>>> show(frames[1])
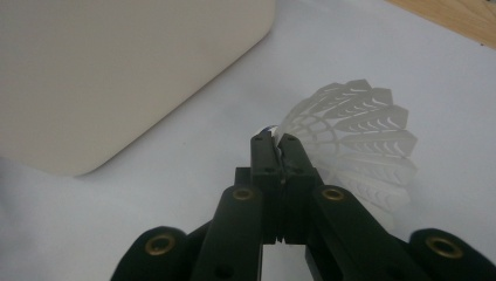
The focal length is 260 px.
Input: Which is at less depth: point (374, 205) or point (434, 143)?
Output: Point (374, 205)
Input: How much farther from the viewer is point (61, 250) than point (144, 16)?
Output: About 4.2 centimetres
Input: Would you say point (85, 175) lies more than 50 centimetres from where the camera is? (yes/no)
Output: No
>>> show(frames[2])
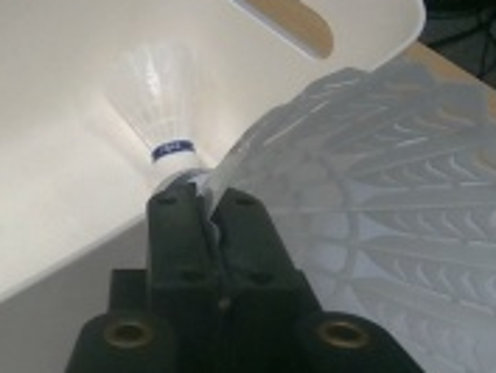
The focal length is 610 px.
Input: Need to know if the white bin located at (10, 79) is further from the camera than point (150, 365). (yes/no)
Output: Yes
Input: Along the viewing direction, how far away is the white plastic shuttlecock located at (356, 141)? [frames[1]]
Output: About 15.7 centimetres
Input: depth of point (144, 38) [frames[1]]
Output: About 14.9 centimetres
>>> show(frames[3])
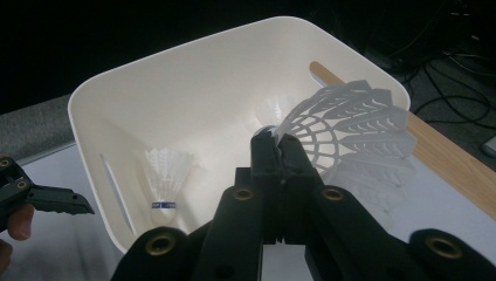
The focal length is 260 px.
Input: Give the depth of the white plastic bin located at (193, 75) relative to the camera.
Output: About 28.5 centimetres
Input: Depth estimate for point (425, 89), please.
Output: About 142.2 centimetres
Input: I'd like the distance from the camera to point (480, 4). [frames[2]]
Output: About 168.2 centimetres
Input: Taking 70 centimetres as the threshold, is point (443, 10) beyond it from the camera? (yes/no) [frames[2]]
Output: Yes
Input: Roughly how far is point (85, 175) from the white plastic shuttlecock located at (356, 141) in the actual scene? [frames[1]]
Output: About 20.6 centimetres
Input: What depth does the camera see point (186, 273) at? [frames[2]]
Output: About 8.3 centimetres
